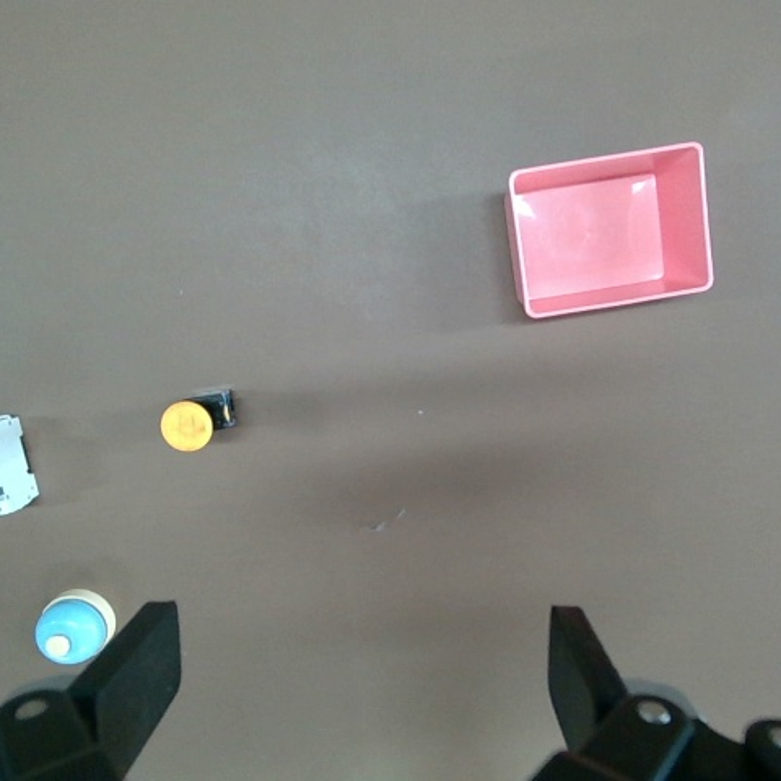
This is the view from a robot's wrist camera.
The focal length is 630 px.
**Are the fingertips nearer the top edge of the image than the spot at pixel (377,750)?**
Yes.

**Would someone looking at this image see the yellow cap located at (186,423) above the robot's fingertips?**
Yes.

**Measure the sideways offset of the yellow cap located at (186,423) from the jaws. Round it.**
Left: 16 centimeters.

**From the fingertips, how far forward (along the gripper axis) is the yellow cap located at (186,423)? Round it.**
31 centimeters.

